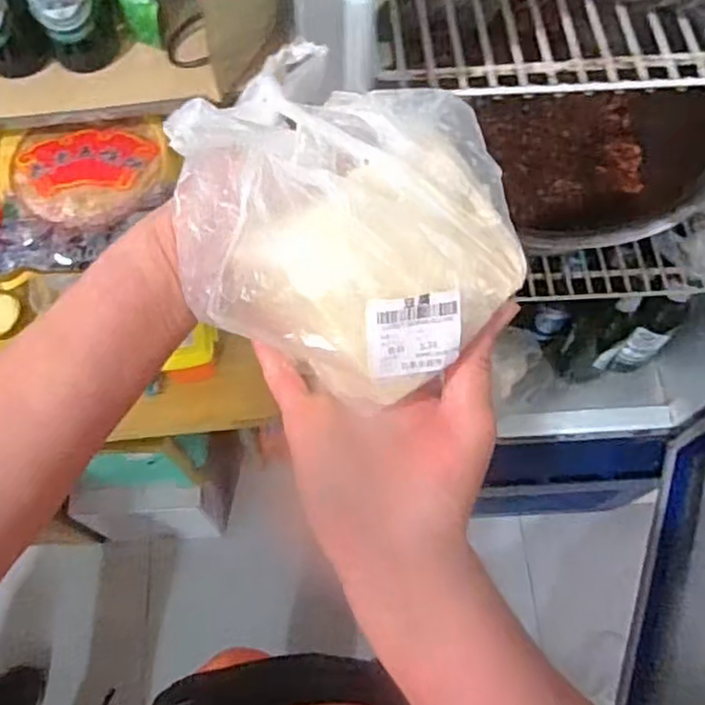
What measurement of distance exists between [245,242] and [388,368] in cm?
8.1

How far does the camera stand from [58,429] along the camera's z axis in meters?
0.33

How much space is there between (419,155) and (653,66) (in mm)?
283

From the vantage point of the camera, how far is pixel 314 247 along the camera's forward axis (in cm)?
27.7

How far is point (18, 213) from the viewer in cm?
71.2

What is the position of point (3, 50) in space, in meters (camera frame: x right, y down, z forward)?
(-0.365, -0.313, 0.679)

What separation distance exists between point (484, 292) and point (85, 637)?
1.40 meters

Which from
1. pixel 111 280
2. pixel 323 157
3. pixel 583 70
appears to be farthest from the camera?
pixel 583 70

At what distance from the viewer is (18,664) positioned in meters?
1.33

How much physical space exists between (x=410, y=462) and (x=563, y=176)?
1.836ft

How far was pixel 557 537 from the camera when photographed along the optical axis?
143.0 cm

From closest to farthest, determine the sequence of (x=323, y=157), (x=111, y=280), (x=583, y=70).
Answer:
(x=323, y=157)
(x=111, y=280)
(x=583, y=70)

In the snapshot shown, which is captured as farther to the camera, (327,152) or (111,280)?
(111,280)

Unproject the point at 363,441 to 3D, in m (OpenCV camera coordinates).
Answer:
(0.003, 0.041, 0.322)

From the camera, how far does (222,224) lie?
291mm

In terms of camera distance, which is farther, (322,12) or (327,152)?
(322,12)

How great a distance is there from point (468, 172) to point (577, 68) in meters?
0.23

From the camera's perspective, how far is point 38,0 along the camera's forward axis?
62.9cm

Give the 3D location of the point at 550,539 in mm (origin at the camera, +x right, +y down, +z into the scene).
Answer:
(396, 383, 1445)

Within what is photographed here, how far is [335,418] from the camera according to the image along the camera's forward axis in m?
0.34

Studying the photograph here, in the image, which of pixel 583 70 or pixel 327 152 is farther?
pixel 583 70

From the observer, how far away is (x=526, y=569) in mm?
1483

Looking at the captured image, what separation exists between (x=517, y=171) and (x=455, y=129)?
0.50 metres
